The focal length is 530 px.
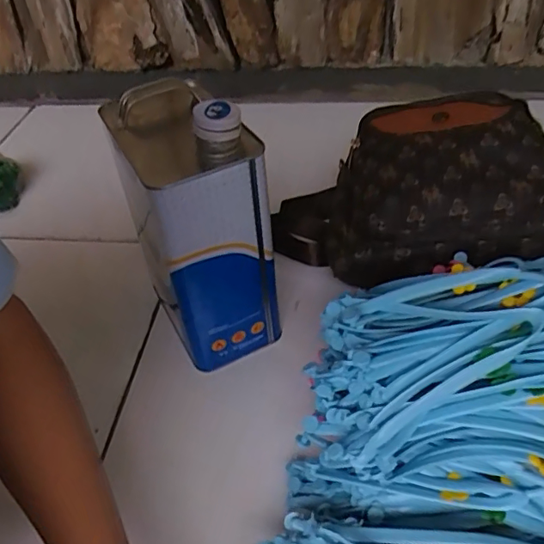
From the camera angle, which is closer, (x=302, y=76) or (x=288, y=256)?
(x=288, y=256)

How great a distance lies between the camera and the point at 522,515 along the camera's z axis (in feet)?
1.249

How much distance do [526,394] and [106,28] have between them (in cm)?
85.8

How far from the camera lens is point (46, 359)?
31.5cm

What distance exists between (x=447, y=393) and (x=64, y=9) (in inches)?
34.50

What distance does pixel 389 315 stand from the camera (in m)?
0.421

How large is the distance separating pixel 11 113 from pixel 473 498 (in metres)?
1.013

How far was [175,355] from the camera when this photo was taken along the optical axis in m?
0.594

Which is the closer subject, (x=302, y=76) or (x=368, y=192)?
(x=368, y=192)

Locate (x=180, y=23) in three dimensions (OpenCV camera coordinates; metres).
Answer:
(-0.155, -0.418, 0.878)

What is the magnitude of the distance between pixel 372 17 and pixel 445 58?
15.0cm

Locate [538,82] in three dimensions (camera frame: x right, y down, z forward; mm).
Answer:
(449, -318, 884)

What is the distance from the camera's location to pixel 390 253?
54.8cm

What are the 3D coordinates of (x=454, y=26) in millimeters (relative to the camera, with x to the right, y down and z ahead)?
(286, -387, 823)

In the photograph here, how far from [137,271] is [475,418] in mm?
484

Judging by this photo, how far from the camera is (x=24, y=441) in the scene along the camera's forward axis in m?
0.305

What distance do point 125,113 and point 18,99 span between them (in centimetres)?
65.9

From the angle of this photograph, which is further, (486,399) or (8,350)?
(486,399)

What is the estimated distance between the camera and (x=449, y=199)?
0.522 m

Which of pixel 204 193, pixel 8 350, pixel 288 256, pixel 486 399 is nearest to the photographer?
pixel 8 350

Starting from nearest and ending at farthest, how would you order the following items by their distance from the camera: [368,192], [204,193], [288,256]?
[204,193]
[368,192]
[288,256]

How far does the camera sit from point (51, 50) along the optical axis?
937mm

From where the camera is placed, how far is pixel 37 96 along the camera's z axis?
994 mm
